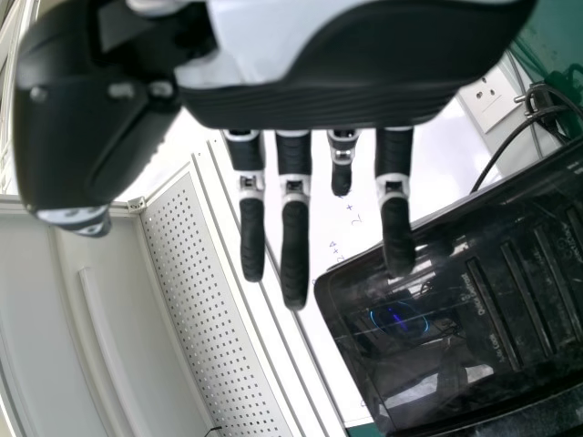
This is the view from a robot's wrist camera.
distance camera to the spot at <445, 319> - 0.173 m.
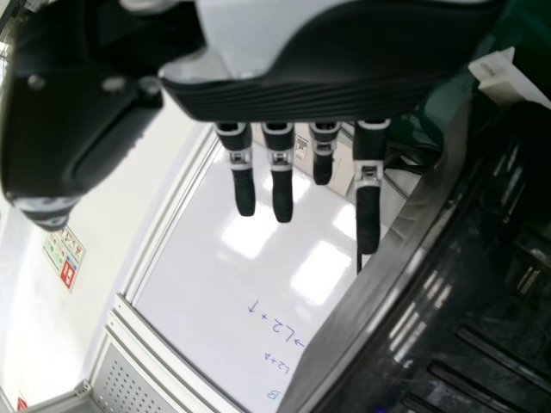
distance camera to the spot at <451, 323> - 0.067 m.
